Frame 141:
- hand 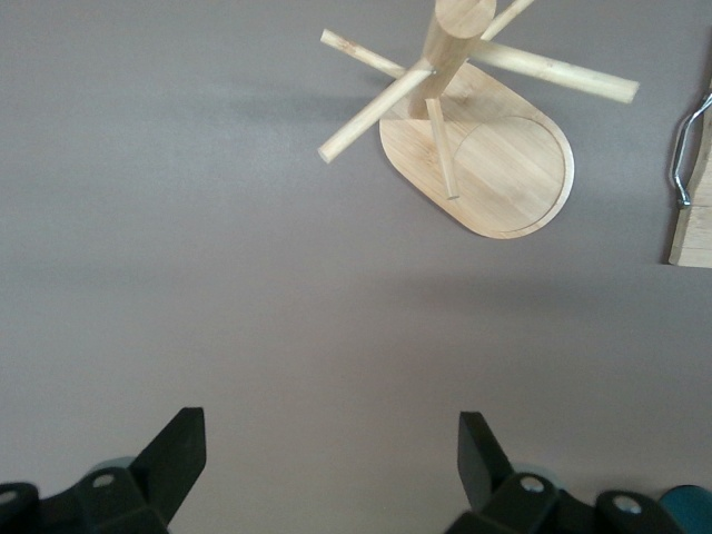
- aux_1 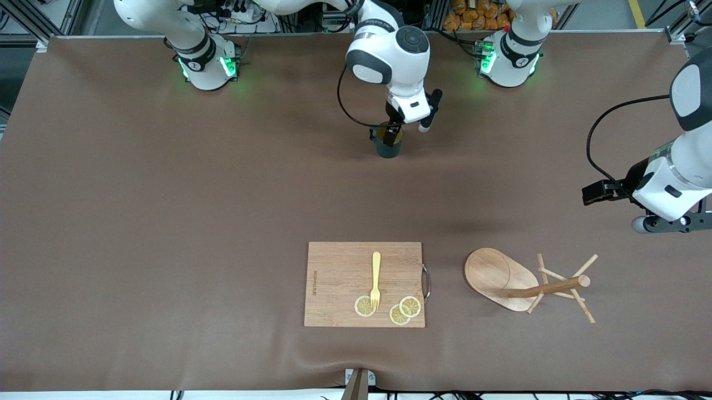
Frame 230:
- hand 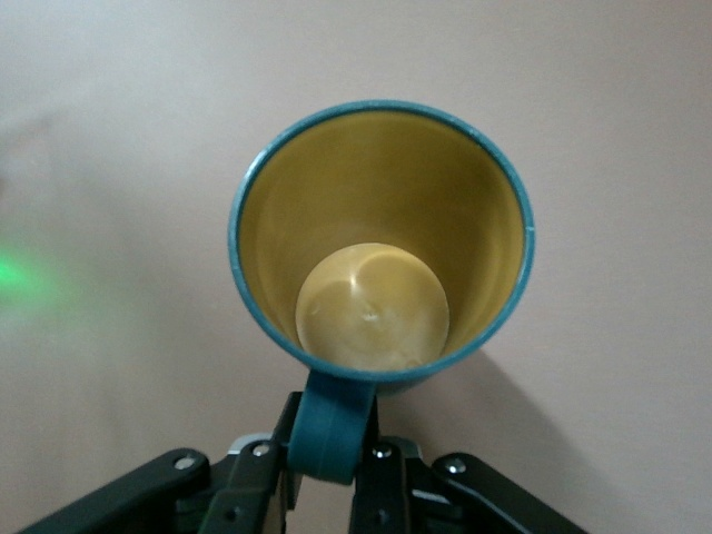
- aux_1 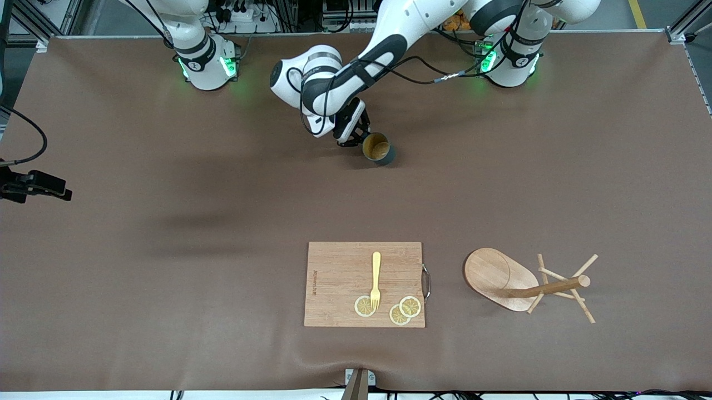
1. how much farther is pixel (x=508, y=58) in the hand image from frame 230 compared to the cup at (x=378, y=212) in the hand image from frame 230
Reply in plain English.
About 0.128 m.
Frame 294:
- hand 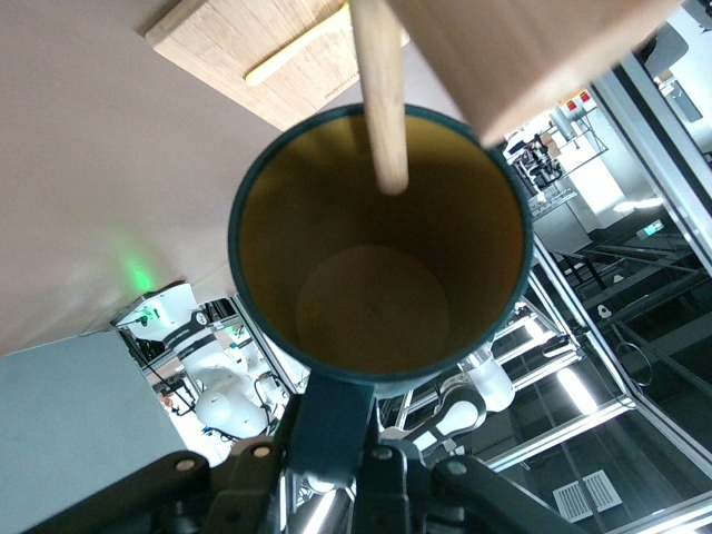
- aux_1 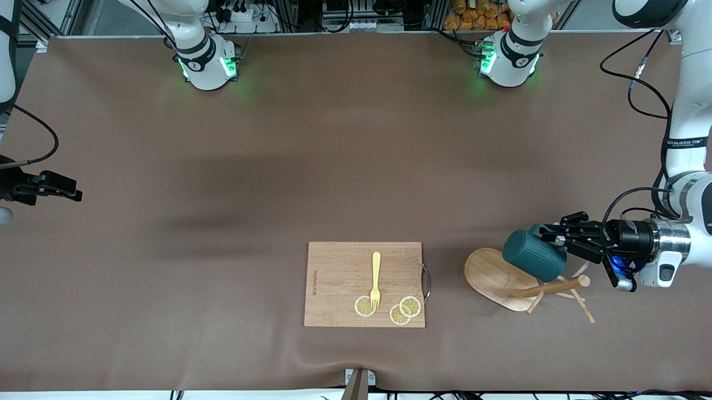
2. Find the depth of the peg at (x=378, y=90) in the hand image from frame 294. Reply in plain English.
I'd say 0.092 m.
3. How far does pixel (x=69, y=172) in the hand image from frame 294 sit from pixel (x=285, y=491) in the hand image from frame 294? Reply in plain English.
Roughly 0.509 m.
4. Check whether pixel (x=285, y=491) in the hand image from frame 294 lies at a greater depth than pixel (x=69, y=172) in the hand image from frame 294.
Nope
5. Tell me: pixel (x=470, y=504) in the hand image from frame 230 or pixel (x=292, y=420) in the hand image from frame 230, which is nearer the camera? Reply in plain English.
That would be pixel (x=470, y=504) in the hand image from frame 230.
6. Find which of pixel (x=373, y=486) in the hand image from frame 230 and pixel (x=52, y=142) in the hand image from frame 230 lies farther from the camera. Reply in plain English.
Pixel (x=52, y=142) in the hand image from frame 230 is the farther one.
